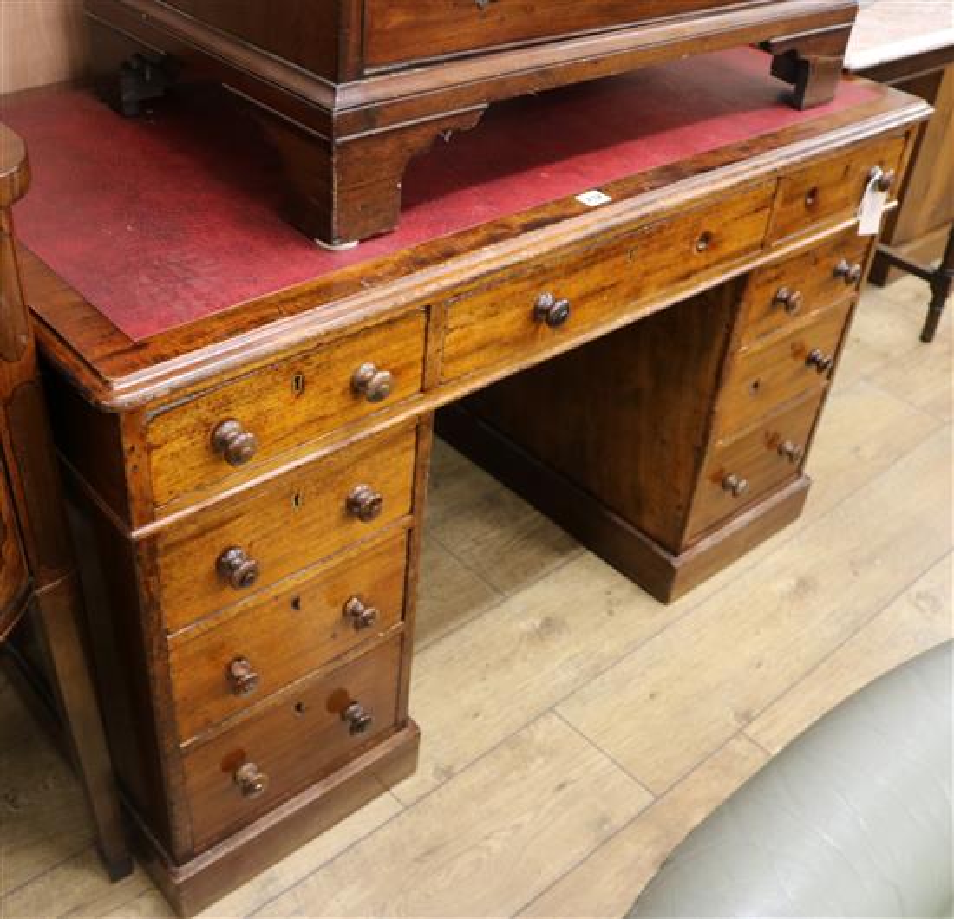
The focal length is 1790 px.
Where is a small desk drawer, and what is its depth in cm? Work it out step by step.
Position in the image: (595, 285)
Edges: (443, 358), (769, 208)
Apparent size = sqrt((769 - 443)^2 + (358 - 208)^2) = 359 px
Actual size: about 41.8 cm
Depth = focal length * actual size / apparent size = 1790 * 41.8 / 359 = 208.4 cm
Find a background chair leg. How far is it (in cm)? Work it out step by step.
Position in the image: (82, 720)
Edges: (51, 585), (117, 879)
Apparent size = sqrt((117 - 51)^2 + (879 - 585)^2) = 301 px
Actual size: about 34.7 cm
Depth = focal length * actual size / apparent size = 1790 * 34.7 / 301 = 206.4 cm
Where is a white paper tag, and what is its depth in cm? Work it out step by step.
Position in the image: (871, 207)
Edges: (868, 234), (878, 172)
Apparent size = sqrt((878 - 868)^2 + (234 - 172)^2) = 63 px
Actual size: about 8.6 cm
Depth = focal length * actual size / apparent size = 1790 * 8.6 / 63 = 244.3 cm
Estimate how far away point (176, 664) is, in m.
1.963
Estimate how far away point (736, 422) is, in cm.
256.9
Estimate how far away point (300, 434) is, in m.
1.884
